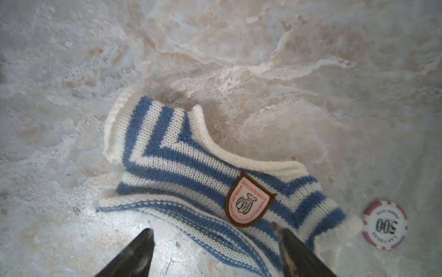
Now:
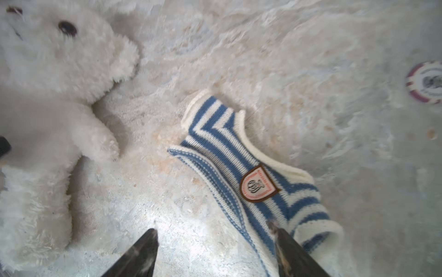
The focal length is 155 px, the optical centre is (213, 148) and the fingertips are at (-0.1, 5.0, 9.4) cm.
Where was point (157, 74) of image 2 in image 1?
[34, 125]
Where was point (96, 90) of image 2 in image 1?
out of view
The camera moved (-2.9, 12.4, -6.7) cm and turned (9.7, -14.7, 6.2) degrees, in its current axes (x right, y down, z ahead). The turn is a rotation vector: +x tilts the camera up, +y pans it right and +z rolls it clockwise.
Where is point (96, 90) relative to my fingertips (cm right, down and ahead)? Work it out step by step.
In image 1: out of view, so can't triangulate
Depth by eye ≈ 22.6 cm
Right of the camera ≈ -17.1 cm
Down from the camera ≈ -8.0 cm
From the fingertips = (right, down, depth) - fingertips = (-17.1, -8.0, 22.6) - (-0.1, 5.0, 9.4) = (-17.0, -13.0, 13.2) cm
If I closed now, would that point be between the fingertips? no
